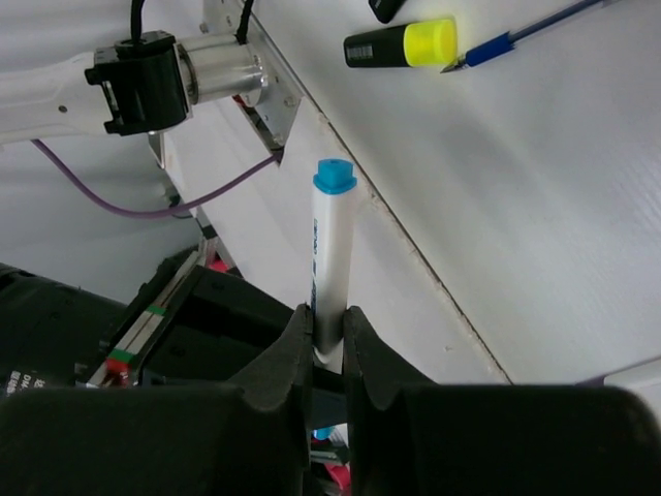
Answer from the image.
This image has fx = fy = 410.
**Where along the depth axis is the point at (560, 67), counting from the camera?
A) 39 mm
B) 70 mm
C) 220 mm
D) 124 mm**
C

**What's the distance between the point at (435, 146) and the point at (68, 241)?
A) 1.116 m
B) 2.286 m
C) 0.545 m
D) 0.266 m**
A

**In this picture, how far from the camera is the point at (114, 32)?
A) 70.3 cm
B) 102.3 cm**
A

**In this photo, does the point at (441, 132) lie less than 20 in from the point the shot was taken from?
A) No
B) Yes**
B

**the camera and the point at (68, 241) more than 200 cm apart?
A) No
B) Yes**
A

